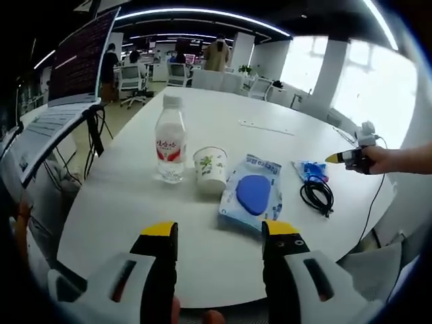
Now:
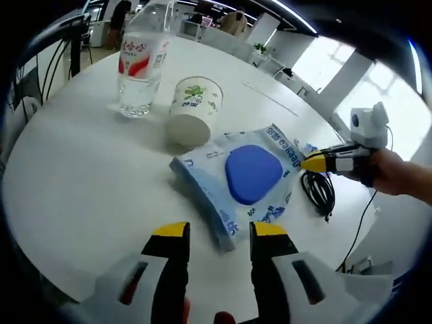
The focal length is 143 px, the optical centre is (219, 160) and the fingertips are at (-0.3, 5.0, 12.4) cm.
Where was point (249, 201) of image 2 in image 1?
[260, 212]
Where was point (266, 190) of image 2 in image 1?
[266, 200]
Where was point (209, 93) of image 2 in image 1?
[215, 158]
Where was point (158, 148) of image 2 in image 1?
[195, 199]
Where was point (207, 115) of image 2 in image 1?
[219, 174]
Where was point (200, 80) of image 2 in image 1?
[207, 150]
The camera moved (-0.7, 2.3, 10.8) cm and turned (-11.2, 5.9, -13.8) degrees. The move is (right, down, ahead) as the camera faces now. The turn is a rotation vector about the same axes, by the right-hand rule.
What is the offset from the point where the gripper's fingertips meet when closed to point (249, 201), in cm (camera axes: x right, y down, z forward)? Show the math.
In image 1: (260, 212)
Lens distortion: too large to triangulate
Depth ≈ 15.4 cm
Right of the camera ≈ 3.3 cm
Down from the camera ≈ 4.6 cm
From the fingertips = (right, down, depth) - fingertips = (3.3, 4.6, 15.4) - (-0.3, 5.0, 12.4) = (3.6, -0.4, 3.0) cm
Is that point where the fingertips would close? no
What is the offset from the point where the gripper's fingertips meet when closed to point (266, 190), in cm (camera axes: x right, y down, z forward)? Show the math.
In image 1: (266, 200)
Lens distortion: too large to triangulate
Depth ≈ 17.3 cm
Right of the camera ≈ 5.9 cm
Down from the camera ≈ 3.8 cm
From the fingertips = (right, down, depth) - fingertips = (5.9, 3.8, 17.3) - (-0.3, 5.0, 12.4) = (6.2, -1.2, 4.9) cm
Is that point where the fingertips would close? no
